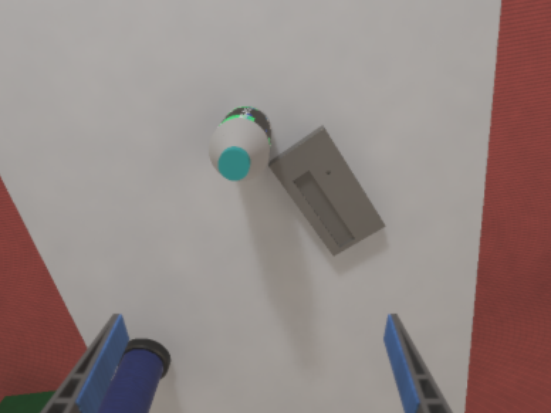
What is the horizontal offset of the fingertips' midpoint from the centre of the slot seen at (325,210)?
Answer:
0.136 meters
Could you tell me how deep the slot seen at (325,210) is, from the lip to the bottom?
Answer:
0.008 meters
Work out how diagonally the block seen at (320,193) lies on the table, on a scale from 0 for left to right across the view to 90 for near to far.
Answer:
55 deg
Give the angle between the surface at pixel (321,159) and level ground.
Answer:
0 deg
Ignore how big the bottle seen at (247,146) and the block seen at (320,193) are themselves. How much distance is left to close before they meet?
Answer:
0.018 meters
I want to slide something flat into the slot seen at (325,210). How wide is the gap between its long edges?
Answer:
0.026 meters
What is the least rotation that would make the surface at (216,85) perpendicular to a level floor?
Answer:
90 deg
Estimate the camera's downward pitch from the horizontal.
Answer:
68 deg
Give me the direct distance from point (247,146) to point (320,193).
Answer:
0.183 meters
